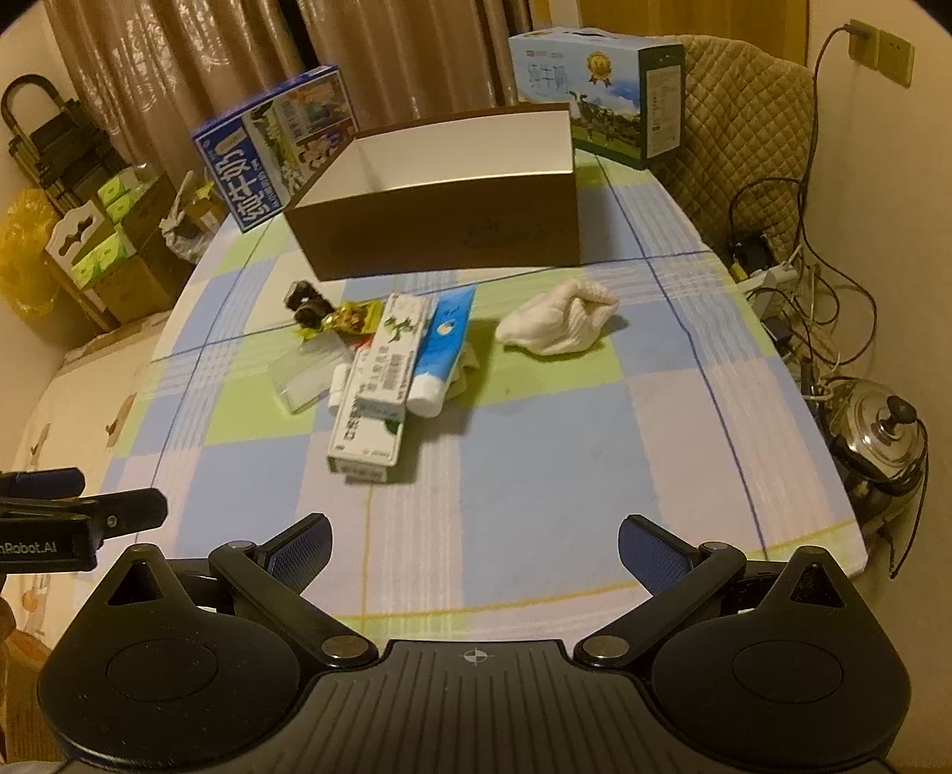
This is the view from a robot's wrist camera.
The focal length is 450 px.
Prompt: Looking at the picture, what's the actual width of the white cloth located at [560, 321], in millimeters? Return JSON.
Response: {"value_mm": 61}

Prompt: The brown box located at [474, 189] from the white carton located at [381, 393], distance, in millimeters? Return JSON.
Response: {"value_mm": 233}

